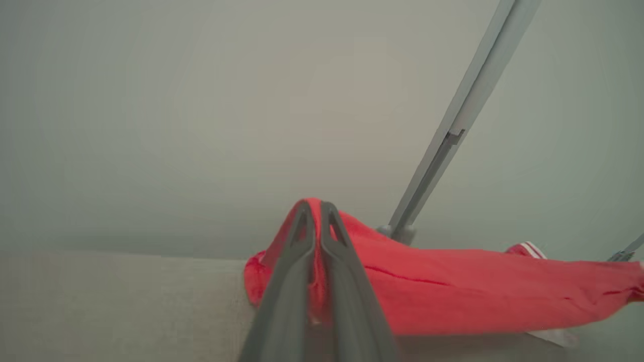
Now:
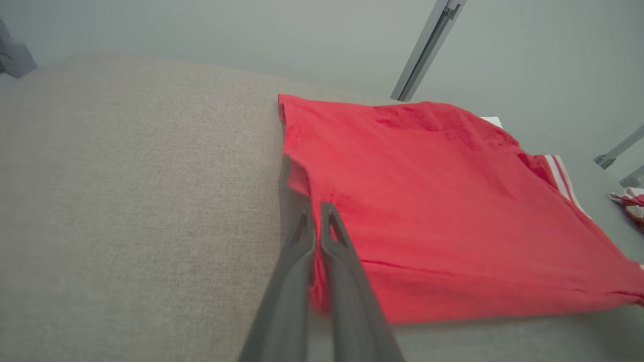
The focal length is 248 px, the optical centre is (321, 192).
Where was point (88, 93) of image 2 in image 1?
out of view
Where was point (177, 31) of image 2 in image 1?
[88, 162]
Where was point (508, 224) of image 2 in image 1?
out of view
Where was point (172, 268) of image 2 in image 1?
out of view
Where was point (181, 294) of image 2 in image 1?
out of view
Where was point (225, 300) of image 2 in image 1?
out of view
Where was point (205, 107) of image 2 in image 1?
out of view
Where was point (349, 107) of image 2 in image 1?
out of view
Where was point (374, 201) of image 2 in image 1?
out of view
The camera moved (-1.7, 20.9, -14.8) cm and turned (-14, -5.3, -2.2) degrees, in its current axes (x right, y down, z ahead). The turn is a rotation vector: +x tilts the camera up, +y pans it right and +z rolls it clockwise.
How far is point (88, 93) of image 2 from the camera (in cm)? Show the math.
Same point in image 1: out of view, so can't triangulate
Depth ~ 26.7 cm
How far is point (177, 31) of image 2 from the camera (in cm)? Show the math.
Same point in image 1: (88, 162)
Lens distortion: too large to triangulate
Depth ~ 56.2 cm
